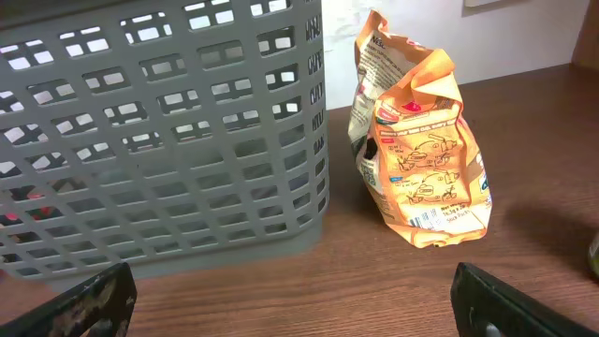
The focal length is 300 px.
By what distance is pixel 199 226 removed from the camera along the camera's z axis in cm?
28.0

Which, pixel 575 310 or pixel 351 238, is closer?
pixel 575 310

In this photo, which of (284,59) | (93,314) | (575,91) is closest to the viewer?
(93,314)

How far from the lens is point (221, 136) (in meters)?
0.219

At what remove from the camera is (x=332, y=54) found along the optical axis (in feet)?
1.845

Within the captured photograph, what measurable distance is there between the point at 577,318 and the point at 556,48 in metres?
0.560

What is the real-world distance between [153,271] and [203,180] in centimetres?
14.4

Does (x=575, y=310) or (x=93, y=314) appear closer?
(x=93, y=314)

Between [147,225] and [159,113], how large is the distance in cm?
11.8

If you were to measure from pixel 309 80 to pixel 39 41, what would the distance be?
169mm

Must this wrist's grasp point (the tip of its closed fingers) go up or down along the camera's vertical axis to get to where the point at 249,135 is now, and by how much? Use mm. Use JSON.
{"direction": "up", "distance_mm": 58}

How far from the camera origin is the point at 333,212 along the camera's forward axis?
0.361m

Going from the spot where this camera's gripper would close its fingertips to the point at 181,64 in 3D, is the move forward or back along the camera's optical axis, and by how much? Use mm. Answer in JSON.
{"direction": "forward", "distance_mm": 93}

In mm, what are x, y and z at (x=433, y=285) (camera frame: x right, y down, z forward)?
(119, 103, 261)

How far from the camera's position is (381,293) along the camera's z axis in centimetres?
26.4

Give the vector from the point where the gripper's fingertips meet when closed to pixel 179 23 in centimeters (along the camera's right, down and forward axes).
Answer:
(-6.6, -11.6, 7.6)

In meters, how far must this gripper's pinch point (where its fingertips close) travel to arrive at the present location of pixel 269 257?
0.235

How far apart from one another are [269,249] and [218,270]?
0.195 feet

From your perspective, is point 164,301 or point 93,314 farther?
point 164,301

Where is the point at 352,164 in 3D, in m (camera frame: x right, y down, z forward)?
(0.080, -0.004, 0.437)

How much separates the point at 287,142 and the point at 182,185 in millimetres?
95

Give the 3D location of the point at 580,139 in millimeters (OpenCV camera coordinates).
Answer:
(368, -36, 390)

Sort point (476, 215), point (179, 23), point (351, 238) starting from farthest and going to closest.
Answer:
point (351, 238), point (476, 215), point (179, 23)

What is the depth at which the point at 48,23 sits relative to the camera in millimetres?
164

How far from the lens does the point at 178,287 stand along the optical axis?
1.010 feet

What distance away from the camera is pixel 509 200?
1.067 ft

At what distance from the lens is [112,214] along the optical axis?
25.9 centimetres
